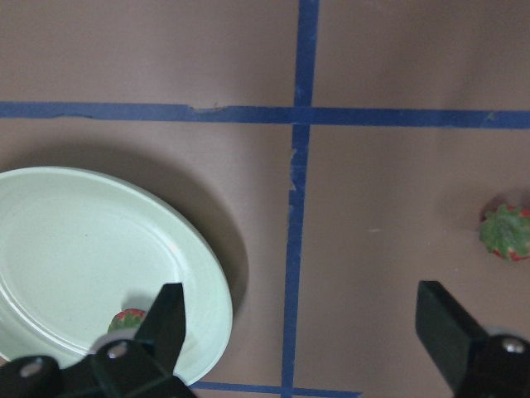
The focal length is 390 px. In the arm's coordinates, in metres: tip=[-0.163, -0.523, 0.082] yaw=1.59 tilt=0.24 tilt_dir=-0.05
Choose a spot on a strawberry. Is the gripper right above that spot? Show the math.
Strawberry: at (505, 228)
Spot straight below the gripper: (295, 198)
Error right in the image ≈ 0.116 m
Error up in the image ≈ -0.006 m
Image right, in the arm's axes = (cos(yaw), sin(yaw)) = (cos(1.59), sin(1.59)) = (-0.019, 1.000)
Image up, in the arm's axes = (-sin(yaw), cos(yaw)) = (-1.000, -0.019)
Move = error right · image right + error up · image up = 0.116 · (-0.019, 1.000) + (-0.006) · (-1.000, -0.019) = (0.004, 0.116) m
Goal = tip + move = (-0.163, -0.523) + (0.004, 0.116) = (-0.159, -0.407) m
Distance to move = √(0.004² + 0.116²) = 0.116 m
Lined up (within 0.02 m)? 0.116 ≥ 0.02, so no
